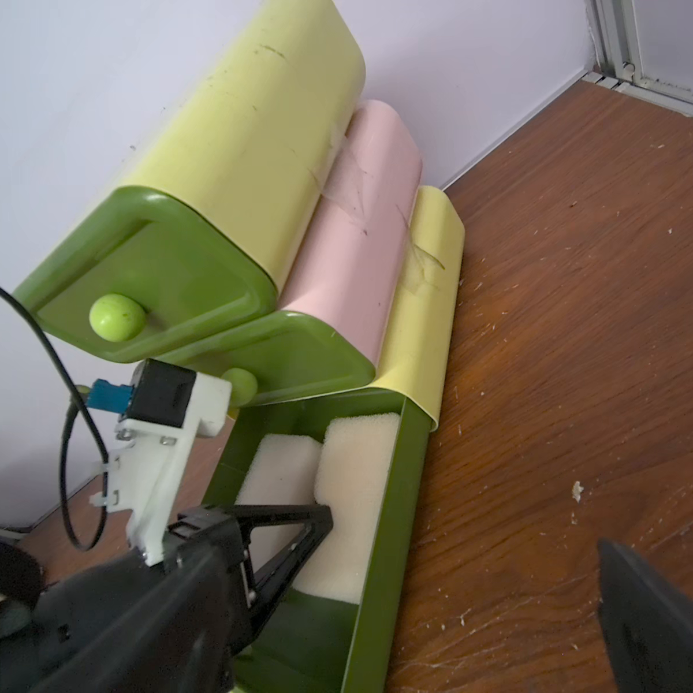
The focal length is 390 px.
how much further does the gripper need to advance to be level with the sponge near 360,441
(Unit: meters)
0.176 meters.

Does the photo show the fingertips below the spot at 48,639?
No.

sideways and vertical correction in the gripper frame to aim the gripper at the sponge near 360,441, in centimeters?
2.9 centimeters left; 10.8 centimeters down.

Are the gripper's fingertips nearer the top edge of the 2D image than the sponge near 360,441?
No.

